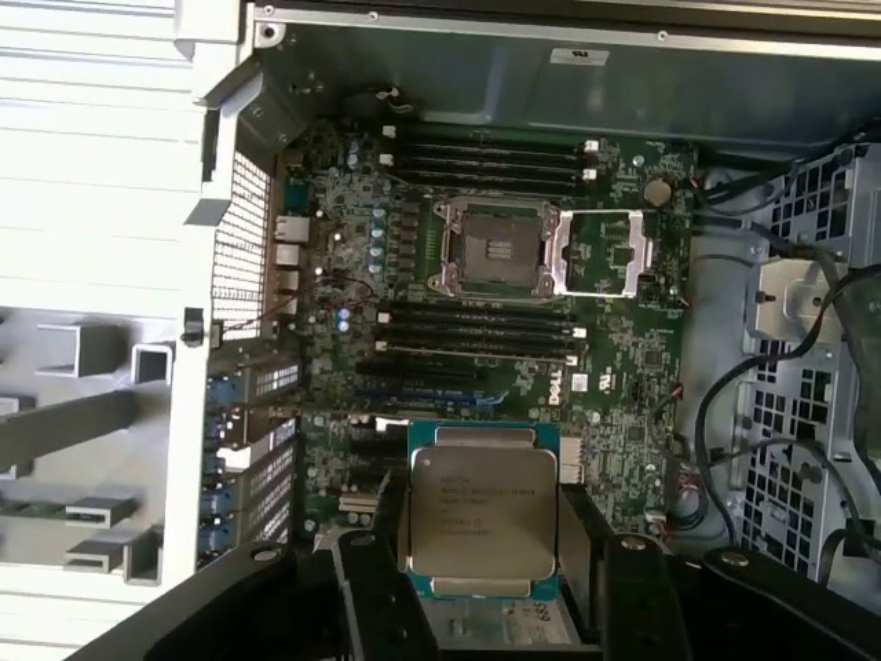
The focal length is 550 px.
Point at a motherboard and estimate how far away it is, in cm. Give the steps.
Pixel: (493, 274)
Opposite edges: (288, 327), (680, 333)
Size in pixels = sqrt((680 - 288)^2 + (333 - 327)^2) = 392 px
Real size: about 29.5 cm
Depth = focal length * real size / size in pixels = 550 * 29.5 / 392 = 41.4 cm
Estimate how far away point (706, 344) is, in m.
0.43
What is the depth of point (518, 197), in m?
0.41
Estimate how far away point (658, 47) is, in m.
0.26
